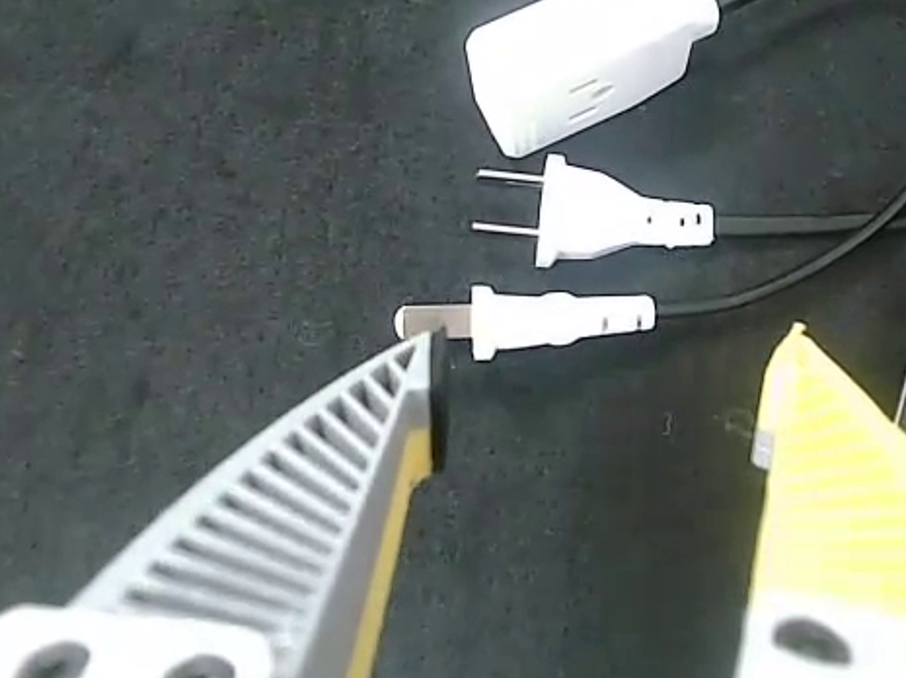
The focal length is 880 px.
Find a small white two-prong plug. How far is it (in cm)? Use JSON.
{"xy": [591, 217], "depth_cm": 19.1}
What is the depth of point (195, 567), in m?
0.084
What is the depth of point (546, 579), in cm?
17.4
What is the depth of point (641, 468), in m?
0.181
